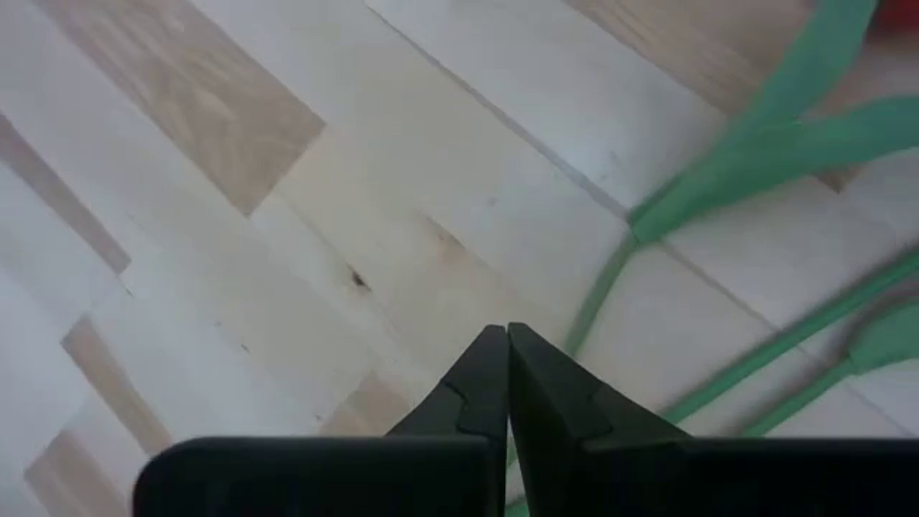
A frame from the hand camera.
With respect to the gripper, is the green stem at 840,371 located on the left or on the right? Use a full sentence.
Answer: Relative to my fingers, the green stem at 840,371 is on my right.
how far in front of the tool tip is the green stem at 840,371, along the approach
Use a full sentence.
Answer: The axial distance from the jaws to the green stem at 840,371 is 1.9 cm.
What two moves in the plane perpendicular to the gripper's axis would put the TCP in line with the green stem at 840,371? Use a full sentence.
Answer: The alignment correction needed for the green stem at 840,371 in the end effector's frame is 10.0 cm to the right and 2.2 cm down.
